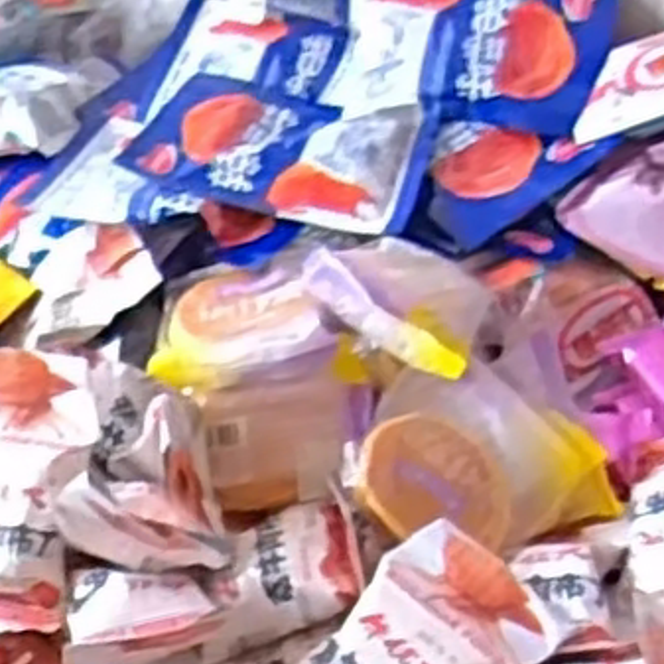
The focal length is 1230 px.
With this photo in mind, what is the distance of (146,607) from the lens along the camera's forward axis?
534 millimetres

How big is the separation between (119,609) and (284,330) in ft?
0.558

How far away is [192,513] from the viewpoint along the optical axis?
56.4 centimetres

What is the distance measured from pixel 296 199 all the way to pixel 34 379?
208mm

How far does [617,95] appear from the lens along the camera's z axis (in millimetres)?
730

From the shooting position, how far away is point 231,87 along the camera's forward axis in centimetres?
80.8

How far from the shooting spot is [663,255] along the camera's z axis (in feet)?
2.350

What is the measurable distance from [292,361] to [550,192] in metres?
0.211

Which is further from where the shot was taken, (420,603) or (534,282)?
(534,282)

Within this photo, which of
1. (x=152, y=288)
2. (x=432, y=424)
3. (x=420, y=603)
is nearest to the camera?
(x=420, y=603)

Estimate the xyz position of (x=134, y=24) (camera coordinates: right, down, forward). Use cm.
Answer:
(-14.8, -23.0, 92.9)

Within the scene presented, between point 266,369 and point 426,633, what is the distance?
16.9 cm

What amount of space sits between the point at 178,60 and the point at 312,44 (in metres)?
0.090

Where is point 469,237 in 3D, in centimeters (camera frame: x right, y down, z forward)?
(7.8, -5.4, 72.6)

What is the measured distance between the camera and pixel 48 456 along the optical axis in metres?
0.576

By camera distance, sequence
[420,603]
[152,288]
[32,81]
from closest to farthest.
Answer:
[420,603], [152,288], [32,81]

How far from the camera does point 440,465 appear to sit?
1.982ft

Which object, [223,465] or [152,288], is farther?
[152,288]

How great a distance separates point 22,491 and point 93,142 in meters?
0.290

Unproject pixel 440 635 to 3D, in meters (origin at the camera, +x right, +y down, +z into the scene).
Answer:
(0.045, 0.127, 0.516)

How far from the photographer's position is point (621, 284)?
28.73 inches

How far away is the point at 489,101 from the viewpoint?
76.5 centimetres

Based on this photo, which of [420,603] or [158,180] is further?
[158,180]
